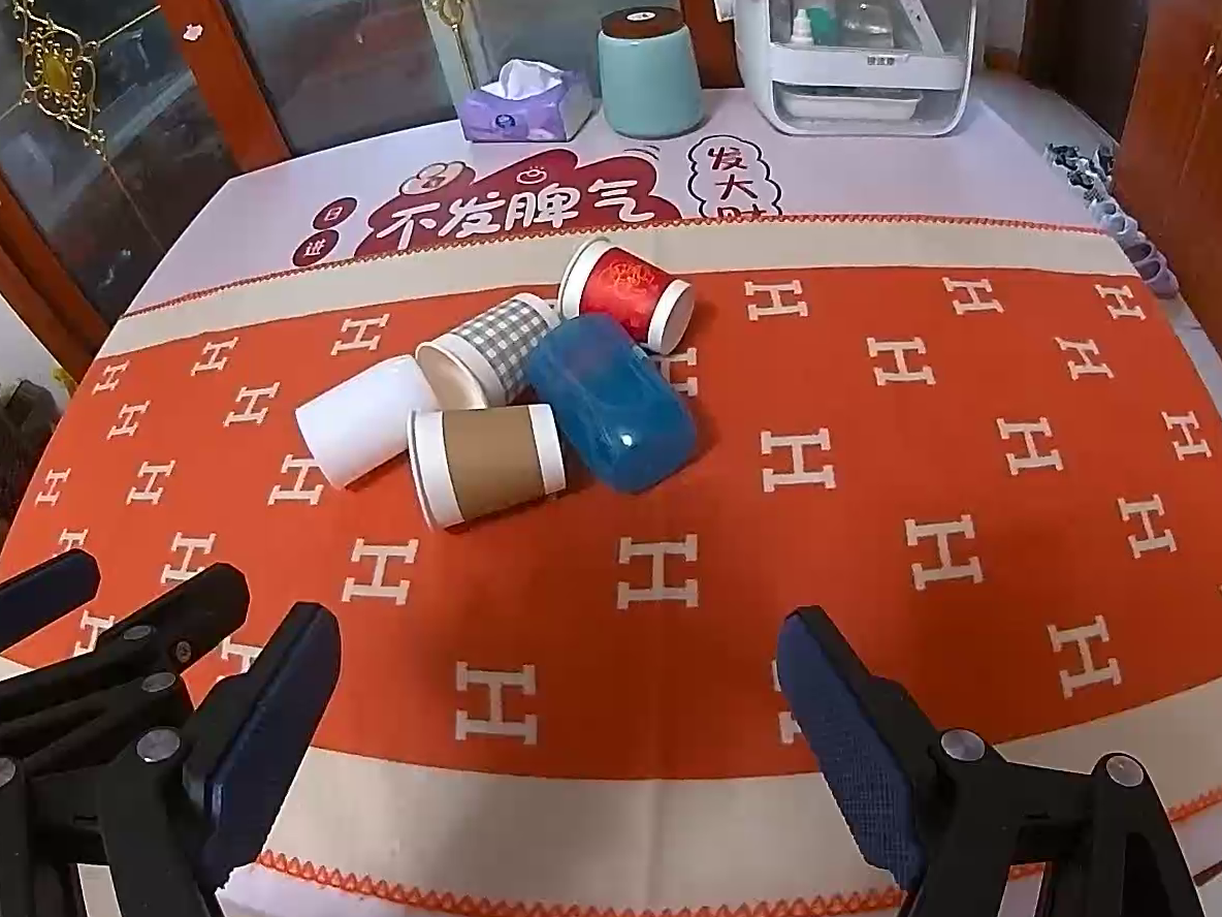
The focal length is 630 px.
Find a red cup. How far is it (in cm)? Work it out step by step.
Location: (625, 292)
Edges: (564, 271), (688, 321)
Span in pixels = sqrt((688 - 564)^2 + (321 - 271)^2) = 134 px
True span ≈ 9.3 cm
Distance from the camera = focal length * true span / span in pixels = 630 * 9.3 / 134 = 43.7 cm
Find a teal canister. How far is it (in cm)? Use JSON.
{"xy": [649, 73], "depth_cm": 58.3}
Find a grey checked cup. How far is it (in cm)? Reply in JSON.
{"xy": [496, 353], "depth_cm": 40.6}
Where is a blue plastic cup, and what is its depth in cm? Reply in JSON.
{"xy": [613, 404], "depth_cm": 36.7}
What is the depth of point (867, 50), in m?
0.499
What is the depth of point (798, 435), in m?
0.393
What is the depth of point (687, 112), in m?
0.627
